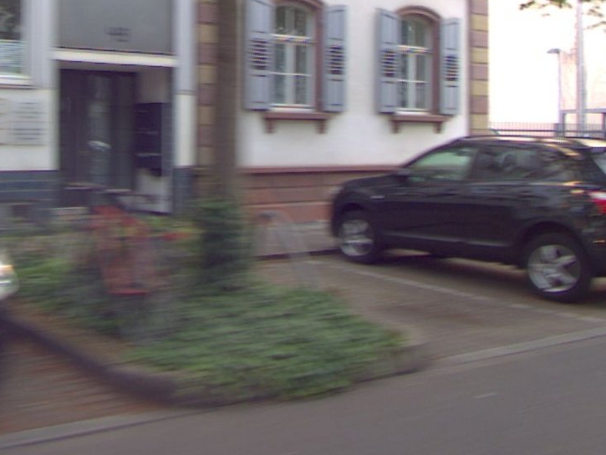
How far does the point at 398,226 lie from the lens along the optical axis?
1034 cm

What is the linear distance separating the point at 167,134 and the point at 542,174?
5.69 m

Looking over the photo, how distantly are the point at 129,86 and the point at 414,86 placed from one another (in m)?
6.18

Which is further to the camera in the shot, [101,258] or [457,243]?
[457,243]

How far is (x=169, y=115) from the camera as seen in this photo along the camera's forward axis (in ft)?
41.3

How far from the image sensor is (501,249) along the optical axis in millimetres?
9525

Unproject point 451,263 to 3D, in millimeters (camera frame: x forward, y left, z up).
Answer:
(10754, -1741, -379)

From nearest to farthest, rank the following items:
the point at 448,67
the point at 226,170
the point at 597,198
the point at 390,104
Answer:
the point at 226,170 → the point at 597,198 → the point at 390,104 → the point at 448,67

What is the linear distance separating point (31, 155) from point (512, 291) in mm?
6259

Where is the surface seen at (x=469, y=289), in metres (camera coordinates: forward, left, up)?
(9.09, -1.63, -0.58)

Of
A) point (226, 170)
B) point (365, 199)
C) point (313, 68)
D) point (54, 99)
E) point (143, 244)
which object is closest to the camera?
point (143, 244)

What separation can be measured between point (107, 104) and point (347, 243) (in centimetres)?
461

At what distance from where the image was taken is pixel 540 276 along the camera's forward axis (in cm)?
915

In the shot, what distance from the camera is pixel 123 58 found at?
12.0 meters

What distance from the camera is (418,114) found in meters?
16.3

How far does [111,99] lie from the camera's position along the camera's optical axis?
12.9 meters

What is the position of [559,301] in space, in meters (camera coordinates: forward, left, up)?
(8.59, -2.34, -0.63)

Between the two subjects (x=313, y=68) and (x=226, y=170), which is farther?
(x=313, y=68)

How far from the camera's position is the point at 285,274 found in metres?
9.40

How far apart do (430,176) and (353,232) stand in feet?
4.31

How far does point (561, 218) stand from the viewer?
30.2ft

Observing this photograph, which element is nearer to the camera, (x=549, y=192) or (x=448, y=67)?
(x=549, y=192)

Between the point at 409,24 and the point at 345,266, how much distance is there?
8.14m
